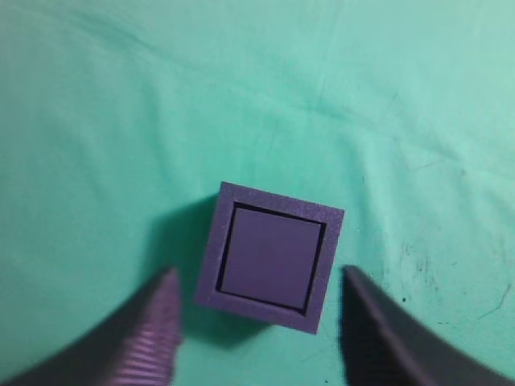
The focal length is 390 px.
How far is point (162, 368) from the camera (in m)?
0.10
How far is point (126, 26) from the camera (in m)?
0.34
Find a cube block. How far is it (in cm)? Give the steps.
Location: (270, 256)
Opposite edges: (254, 317), (283, 195)
Apparent size = sqrt((283 - 254)**2 + (317 - 195)**2) = 125 px
Physical size ~ 7.7 cm
Distance = focal length * physical size / apparent size = 390 * 7.7 / 125 = 24.0 cm
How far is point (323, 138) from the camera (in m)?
0.32
